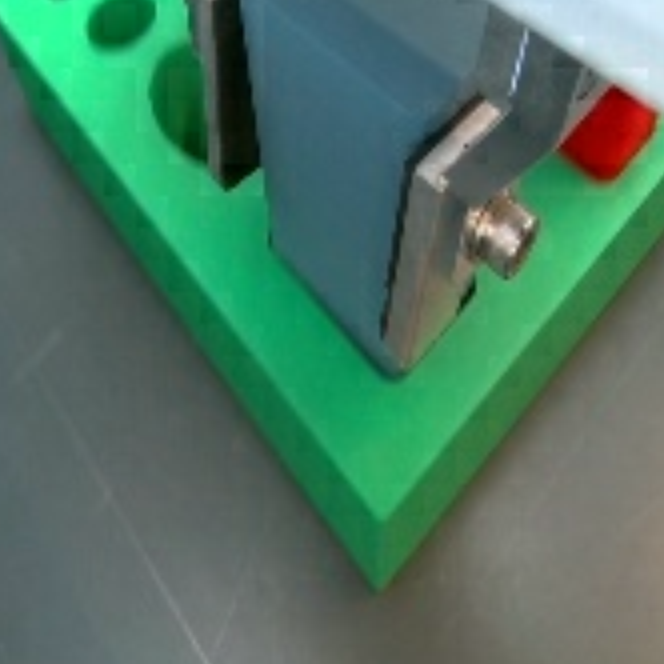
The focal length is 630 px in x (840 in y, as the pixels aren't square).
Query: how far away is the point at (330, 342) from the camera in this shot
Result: The camera is 17 centimeters from the point at (330, 342).
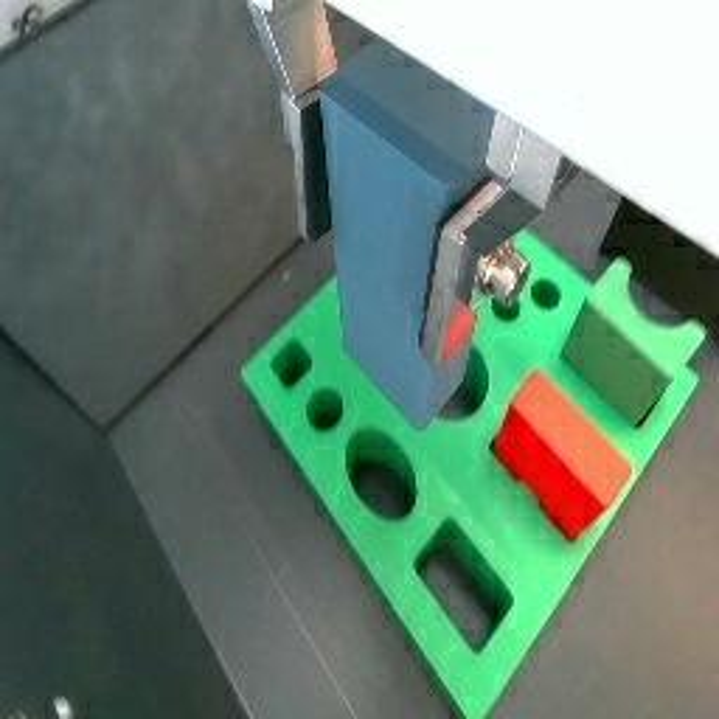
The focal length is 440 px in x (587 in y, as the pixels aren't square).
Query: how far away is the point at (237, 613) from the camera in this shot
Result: The camera is 31 centimeters from the point at (237, 613).
